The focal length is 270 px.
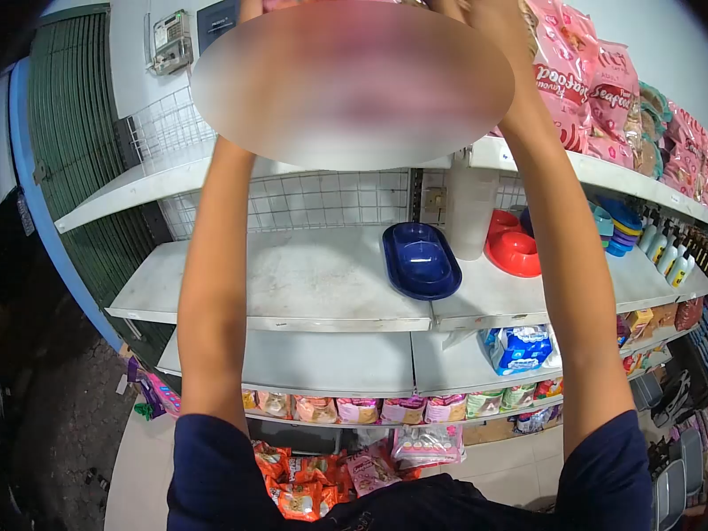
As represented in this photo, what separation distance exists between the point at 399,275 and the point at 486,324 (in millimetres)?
196

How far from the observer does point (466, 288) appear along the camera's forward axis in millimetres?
506

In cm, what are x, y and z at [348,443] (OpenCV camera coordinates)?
(-3.7, 90.3, 116.9)

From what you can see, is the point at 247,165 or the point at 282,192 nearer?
the point at 247,165

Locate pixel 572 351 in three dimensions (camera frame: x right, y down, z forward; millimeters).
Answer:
(213, 81, 191)

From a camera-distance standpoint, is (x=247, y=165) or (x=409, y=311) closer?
(x=247, y=165)

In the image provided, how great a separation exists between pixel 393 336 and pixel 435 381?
0.183 meters

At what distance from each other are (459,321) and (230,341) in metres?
0.374

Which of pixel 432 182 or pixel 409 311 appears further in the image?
pixel 432 182

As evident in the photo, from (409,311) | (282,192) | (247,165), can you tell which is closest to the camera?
(247,165)

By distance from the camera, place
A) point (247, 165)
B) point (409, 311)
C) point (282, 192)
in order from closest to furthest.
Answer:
point (247, 165) → point (409, 311) → point (282, 192)

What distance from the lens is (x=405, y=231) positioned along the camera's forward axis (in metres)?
0.629

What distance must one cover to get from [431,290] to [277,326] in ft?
0.972

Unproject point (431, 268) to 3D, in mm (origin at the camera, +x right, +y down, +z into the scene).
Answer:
(156, 6, 531)

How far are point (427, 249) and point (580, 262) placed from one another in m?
0.401

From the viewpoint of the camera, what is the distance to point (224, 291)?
20.0 centimetres

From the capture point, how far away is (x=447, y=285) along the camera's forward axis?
1.667 feet

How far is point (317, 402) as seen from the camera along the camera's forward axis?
2.618 ft

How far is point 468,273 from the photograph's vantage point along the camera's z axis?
21.65 inches

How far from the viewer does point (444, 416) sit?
771 millimetres

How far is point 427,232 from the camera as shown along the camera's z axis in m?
0.622

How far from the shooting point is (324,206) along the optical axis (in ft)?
2.500

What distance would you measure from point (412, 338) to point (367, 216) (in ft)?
1.282
